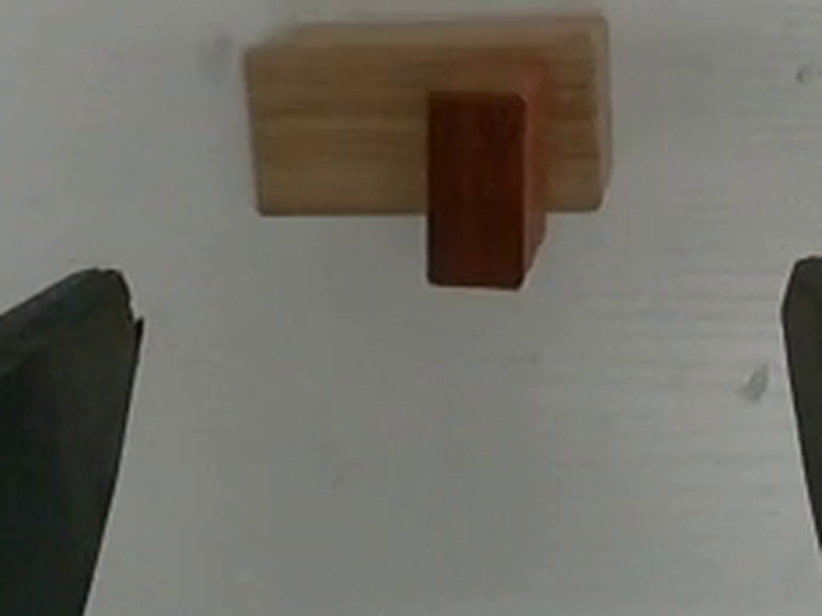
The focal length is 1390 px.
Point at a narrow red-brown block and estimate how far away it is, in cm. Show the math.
Position in the image: (480, 180)
Endpoints: (428, 175), (543, 175)
Apparent span = 543 − 428 = 115 px
Physical span ≈ 1.7 cm
Distance = focal length × physical span ÷ apparent span = 1390 × 1.7 ÷ 115 = 20.5 cm
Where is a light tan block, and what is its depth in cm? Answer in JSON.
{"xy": [362, 120], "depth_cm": 23.0}
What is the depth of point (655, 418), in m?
0.265
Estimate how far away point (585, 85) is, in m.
0.226
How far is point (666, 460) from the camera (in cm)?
26.7
